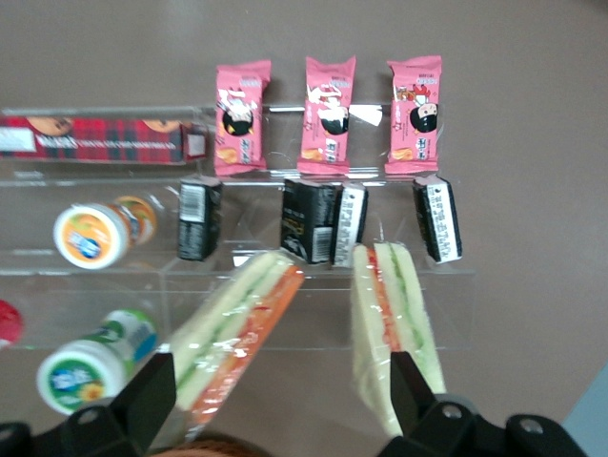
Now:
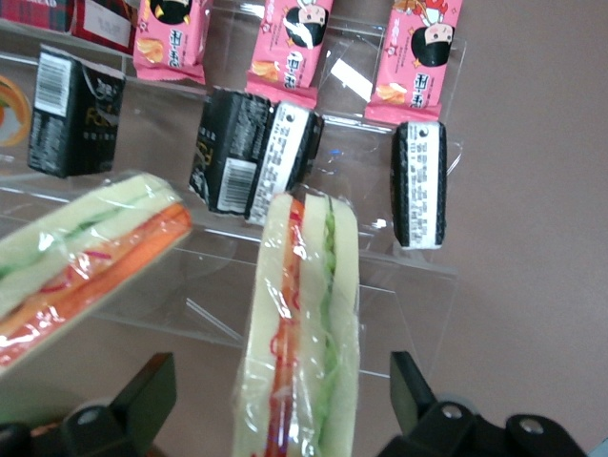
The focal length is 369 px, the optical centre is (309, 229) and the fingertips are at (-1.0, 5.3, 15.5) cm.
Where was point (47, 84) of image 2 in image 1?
[188, 204]
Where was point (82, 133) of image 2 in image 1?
[209, 228]
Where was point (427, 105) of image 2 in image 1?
[428, 157]
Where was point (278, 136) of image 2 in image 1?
[346, 209]
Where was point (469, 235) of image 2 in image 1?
[473, 235]
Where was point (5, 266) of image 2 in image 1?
[218, 326]
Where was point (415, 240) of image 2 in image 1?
[444, 256]
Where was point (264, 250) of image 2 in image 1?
[360, 284]
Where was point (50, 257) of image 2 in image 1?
[237, 315]
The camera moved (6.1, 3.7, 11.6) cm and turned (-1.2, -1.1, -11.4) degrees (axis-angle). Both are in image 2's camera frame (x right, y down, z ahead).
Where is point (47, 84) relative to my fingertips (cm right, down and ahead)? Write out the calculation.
In image 1: (188, 204)
Lens distortion: small
Corrected for the turn = (188, 204) rotated by (1.2, 1.1, 11.4) degrees = (204, 174)
Disparity in x = 204 - 47 = 157 px
Pixels from centre = 204 - 309 = -105 px
Depth = (focal length * move right - pixels from centre * move ahead) / disparity = (369 * 6.1 - (-105) * 11.6) / 157 = (2250.9 - (-1218)) / 157 = 3468.9 / 157 = 22.1 cm
Right of the camera ≈ -15.9 cm
Down from the camera ≈ -8.8 cm
From the fingertips = (right, down, depth) - fingertips = (-15.9, -8.8, 22.1) - (-1.0, 5.3, 15.5) = (-14.9, -14.1, 6.6) cm
Would the fingertips close on that exact spot? no
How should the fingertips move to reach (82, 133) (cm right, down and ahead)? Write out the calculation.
In image 1: (209, 228)
Lens distortion: small
Corrected for the turn = (209, 228) rotated by (1.2, 1.1, 11.4) degrees = (219, 201)
Disparity in x = 219 - 82 = 137 px
Pixels from centre = 219 - 309 = -90 px
Depth = (focal length * move right - pixels from centre * move ahead) / disparity = (369 * 6.1 - (-90) * 11.6) / 137 = (2250.9 - (-1044)) / 137 = 3294.9 / 137 = 24.1 cm
Right of the camera ≈ -15.1 cm
Down from the camera ≈ -6.4 cm
From the fingertips = (right, down, depth) - fingertips = (-15.1, -6.4, 24.1) - (-1.0, 5.3, 15.5) = (-14.1, -11.7, 8.6) cm
Would the fingertips close on that exact spot? no
